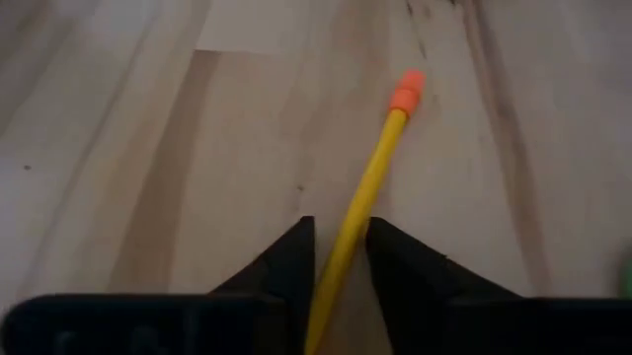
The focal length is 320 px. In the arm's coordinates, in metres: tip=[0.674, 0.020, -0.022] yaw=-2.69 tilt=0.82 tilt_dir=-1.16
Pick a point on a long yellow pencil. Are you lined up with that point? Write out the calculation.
Long yellow pencil: pixel (411, 87)
Spot straight below the gripper: (347, 236)
Offset right in the image ≈ 0.018 m
Offset up in the image ≈ 0.038 m
Image right, in the arm's axes = (cos(yaw), sin(yaw)) = (cos(-2.69), sin(-2.69)) = (-0.900, -0.436)
Image up, in the arm's axes = (-sin(yaw), cos(yaw)) = (0.436, -0.900)
Move = offset right * image right + offset up * image up = 0.018 * (-0.900, -0.436) + 0.038 * (0.436, -0.900) = (0.000, -0.042) m
Target = tip + move = (0.674, 0.020) + (0.000, -0.042) = (0.674, -0.022) m
Distance to move = sqrt(0.000^2 + (-0.042)^2) = 0.042 m
Lined up (within 0.02 m)? 0.042 >= 0.02, so no
